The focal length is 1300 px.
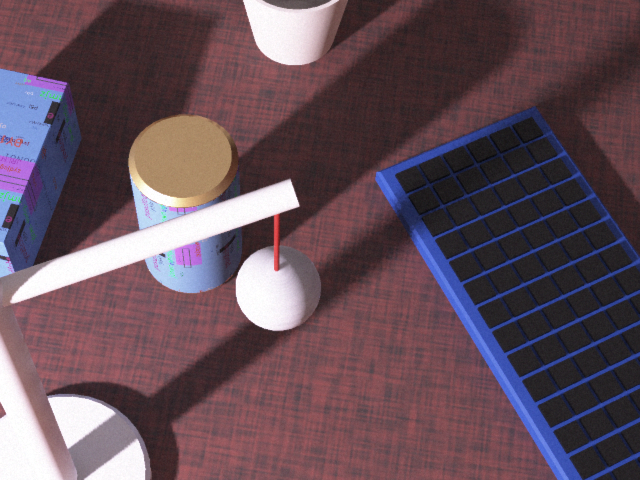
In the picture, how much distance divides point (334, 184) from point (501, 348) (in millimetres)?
169

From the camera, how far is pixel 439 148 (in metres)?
0.916

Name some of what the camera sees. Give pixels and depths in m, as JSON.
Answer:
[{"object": "can", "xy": [184, 183], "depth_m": 0.769}]

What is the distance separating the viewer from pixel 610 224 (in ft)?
2.922

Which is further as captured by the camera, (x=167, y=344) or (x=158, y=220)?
(x=167, y=344)

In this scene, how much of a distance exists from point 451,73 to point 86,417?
371mm

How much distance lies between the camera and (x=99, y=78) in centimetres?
95.2

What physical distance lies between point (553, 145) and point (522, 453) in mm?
227

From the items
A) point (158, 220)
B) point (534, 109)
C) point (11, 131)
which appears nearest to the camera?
point (158, 220)

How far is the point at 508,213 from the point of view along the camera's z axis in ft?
2.927

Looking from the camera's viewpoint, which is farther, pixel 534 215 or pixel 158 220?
pixel 534 215

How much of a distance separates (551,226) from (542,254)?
0.023m

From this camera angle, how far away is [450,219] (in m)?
0.888

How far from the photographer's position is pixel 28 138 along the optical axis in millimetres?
843

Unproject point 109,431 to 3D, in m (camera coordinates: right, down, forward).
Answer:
(-0.131, 0.119, 0.807)

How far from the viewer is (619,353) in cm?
84.1

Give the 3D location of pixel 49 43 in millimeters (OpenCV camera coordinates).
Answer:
(-201, -146, 965)

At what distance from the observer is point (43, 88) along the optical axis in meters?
0.862
